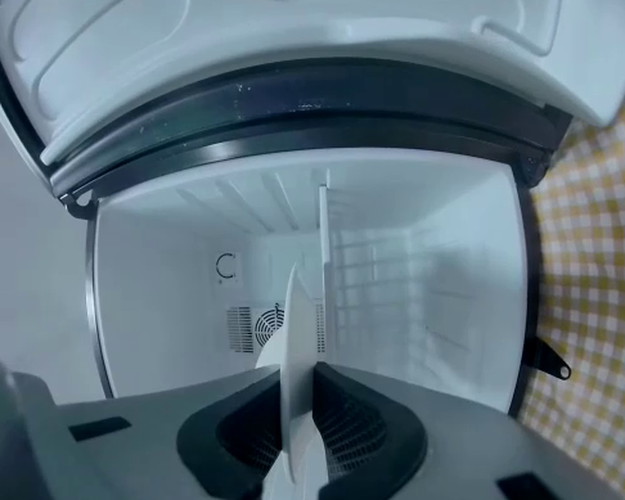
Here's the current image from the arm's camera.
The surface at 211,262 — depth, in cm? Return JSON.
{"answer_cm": 32.6}

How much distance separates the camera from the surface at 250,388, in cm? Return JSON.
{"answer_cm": 6.4}

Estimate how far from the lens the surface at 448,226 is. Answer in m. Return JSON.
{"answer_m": 0.216}

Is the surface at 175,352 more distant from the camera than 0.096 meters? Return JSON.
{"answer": true}

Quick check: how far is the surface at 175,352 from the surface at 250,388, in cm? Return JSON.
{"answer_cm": 24.3}

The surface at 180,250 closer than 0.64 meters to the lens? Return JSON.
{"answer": true}

